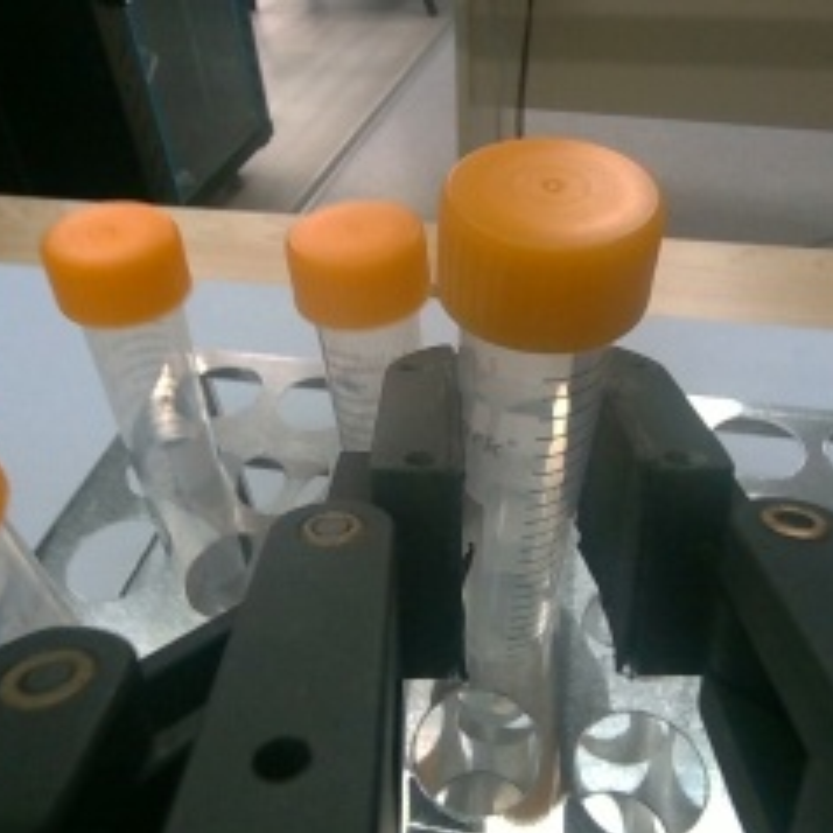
A gripper closing on the orange screw cap at <551, 201> needs an opening of about 1.8 cm.
